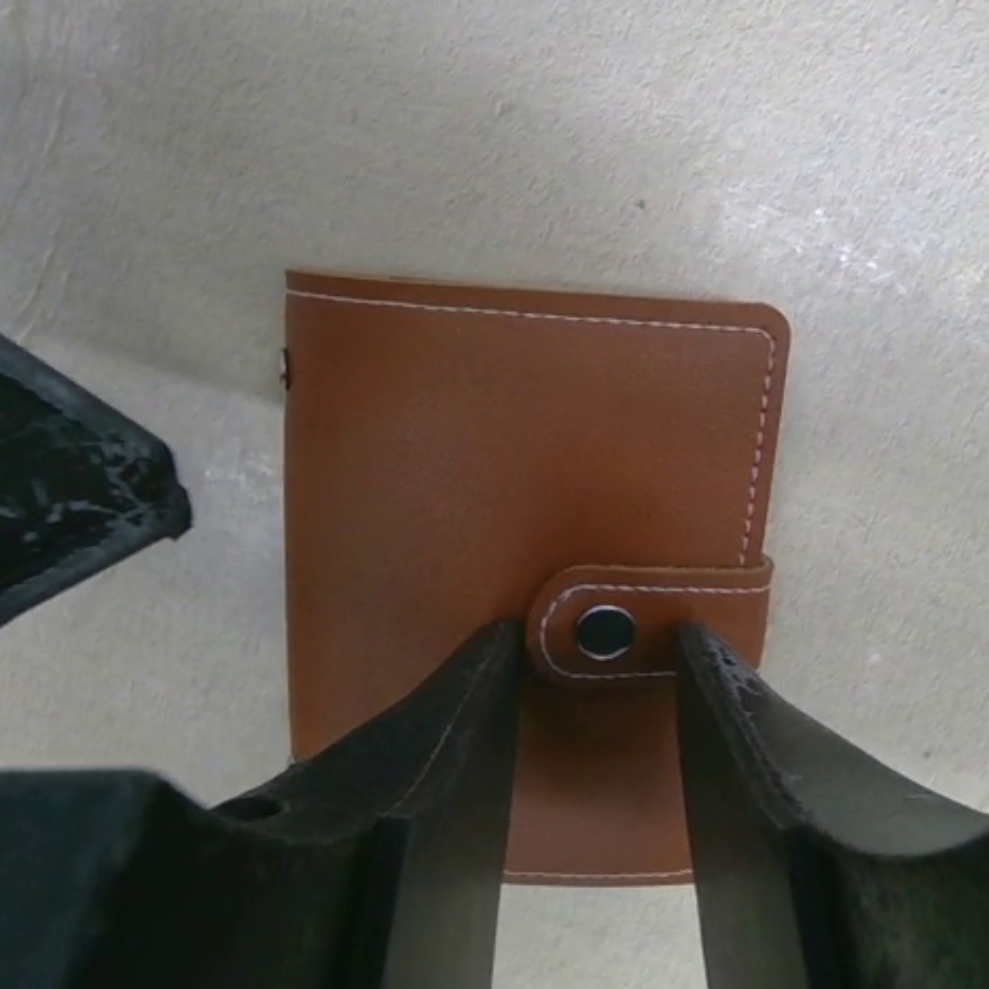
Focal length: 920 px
Q1. whats the distance to the holder at pixel x=522, y=460 from the gripper fingers
I need it in centimetres.
A1. 3.4

